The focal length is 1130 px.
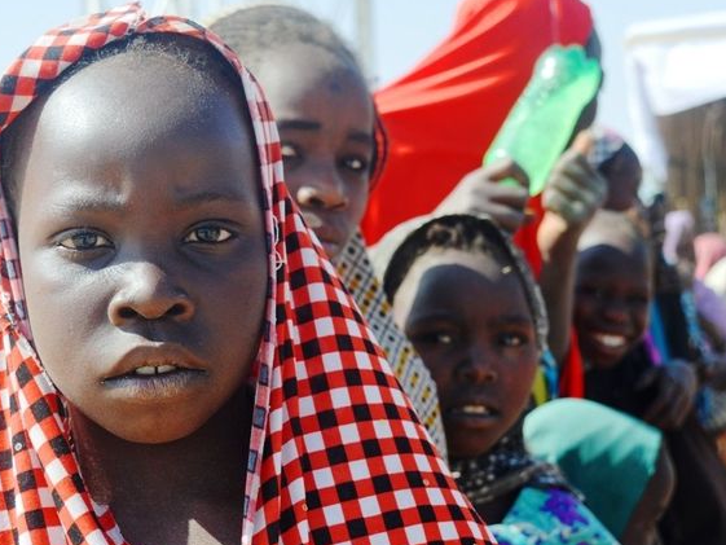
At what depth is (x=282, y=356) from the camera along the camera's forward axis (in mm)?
1418

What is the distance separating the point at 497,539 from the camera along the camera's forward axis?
6.46ft

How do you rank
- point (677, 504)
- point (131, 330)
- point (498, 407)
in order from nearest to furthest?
point (131, 330) < point (498, 407) < point (677, 504)

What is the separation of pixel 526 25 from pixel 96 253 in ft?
8.89

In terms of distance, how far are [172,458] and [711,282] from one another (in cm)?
650

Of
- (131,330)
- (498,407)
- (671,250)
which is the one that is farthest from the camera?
(671,250)

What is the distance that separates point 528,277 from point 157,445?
45.8 inches

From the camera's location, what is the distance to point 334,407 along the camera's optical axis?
1.45 meters

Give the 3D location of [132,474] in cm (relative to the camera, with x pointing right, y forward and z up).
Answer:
(-29, 139, -25)

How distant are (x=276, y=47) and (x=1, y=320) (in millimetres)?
1059

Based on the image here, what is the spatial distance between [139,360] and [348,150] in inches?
40.1

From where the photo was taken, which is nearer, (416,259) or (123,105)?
(123,105)

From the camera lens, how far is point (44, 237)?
4.28 ft

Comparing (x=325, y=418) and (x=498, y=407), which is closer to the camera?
(x=325, y=418)

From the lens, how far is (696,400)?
13.9 ft

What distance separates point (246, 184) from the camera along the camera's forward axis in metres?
1.36

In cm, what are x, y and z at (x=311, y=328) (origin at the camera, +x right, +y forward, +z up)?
(-7, 148, -7)

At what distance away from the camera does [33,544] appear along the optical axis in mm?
1270

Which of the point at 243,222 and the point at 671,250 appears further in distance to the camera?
the point at 671,250

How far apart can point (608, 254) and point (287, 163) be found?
1.49 m

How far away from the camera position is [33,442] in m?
1.31

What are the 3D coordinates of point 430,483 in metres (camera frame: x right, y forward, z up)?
(0.09, 1.48, -0.28)

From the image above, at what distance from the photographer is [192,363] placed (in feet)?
4.11
